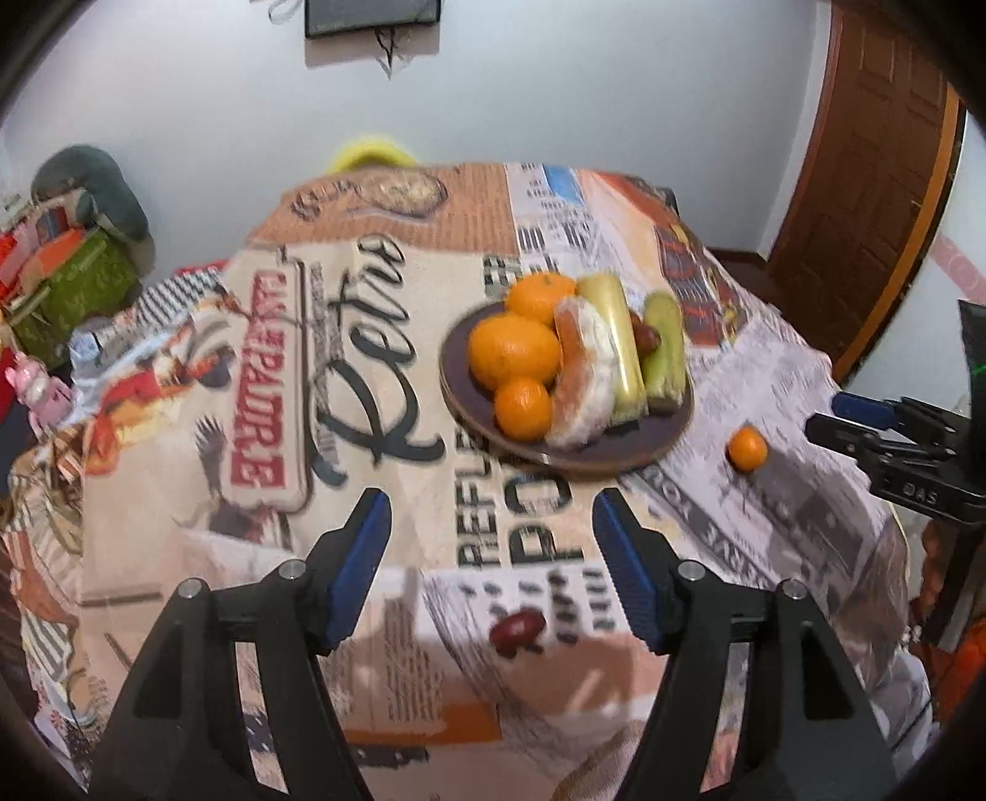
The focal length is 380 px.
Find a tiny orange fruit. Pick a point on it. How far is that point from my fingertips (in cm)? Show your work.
Where the fingertips would meet: at (493, 495), depth ≈ 13.1 cm
Tiny orange fruit: at (522, 404), depth ≈ 21.3 cm
Ahead = object depth − fingertip depth = 21.3 − 13.1 = 8.2 cm
Right of the fingertips ≈ 1.6 cm
Down from the fingertips ≈ -3.1 cm
Total distance = √(ahead² + right² + down²) = √(8.2² + 1.6² + (-3.1)²) = 8.9 cm
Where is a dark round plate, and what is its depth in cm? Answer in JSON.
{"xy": [628, 446], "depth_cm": 23.3}
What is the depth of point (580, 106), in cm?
103.5
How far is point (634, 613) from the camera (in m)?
0.070
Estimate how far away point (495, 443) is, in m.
0.245
